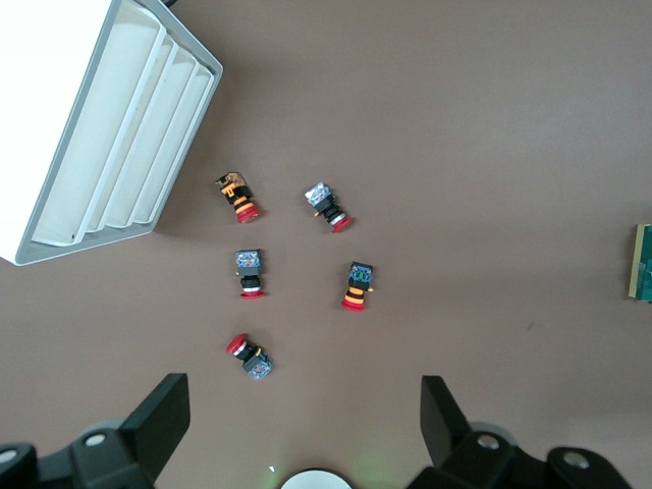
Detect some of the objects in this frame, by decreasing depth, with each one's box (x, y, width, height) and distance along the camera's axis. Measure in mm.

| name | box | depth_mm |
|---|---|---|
| small toy figure | [226, 334, 47, 46] | 666 |
| small toy figure | [235, 250, 29, 50] | 637 |
| small toy figure | [341, 262, 32, 50] | 627 |
| small toy figure | [305, 182, 47, 51] | 610 |
| small toy figure | [216, 172, 44, 51] | 610 |
| white plastic drawer unit | [0, 0, 222, 265] | 384 |

